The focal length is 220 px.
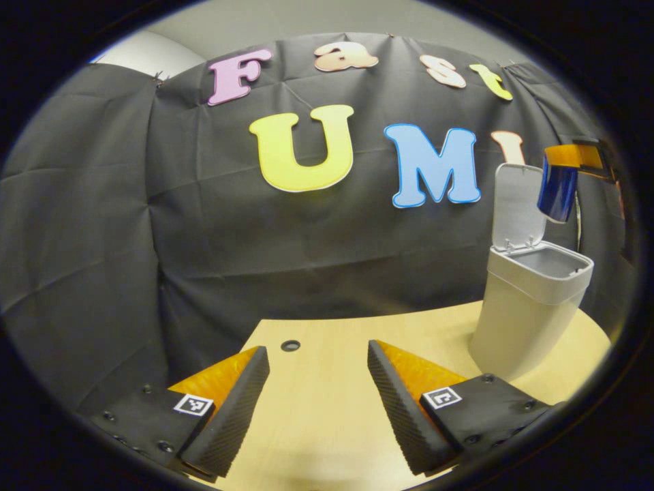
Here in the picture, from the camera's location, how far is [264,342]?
70.7 cm

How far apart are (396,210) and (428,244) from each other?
0.675 ft

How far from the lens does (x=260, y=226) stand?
822 mm

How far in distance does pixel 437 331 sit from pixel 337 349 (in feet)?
1.20

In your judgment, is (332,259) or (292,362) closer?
(292,362)

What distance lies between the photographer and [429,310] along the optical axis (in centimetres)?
80.8

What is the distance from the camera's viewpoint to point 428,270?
2.740ft

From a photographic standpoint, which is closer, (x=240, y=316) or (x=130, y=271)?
(x=130, y=271)

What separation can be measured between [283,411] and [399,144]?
1075 millimetres

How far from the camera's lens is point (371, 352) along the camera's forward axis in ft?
0.45

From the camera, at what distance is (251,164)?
76.9 centimetres

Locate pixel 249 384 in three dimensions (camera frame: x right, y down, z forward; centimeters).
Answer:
(-4.2, 8.8, 9.3)

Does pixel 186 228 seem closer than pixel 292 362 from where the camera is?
No

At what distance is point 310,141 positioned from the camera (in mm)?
760

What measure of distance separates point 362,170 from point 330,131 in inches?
8.60

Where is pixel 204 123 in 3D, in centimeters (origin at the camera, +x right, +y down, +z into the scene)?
(-54.3, -64.1, 72.7)

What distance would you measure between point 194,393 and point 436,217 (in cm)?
91.1

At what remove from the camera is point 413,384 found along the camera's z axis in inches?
3.28

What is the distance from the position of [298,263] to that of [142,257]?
2.376 feet

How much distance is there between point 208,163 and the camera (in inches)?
29.98

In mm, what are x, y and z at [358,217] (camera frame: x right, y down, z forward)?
(120, -118, 812)
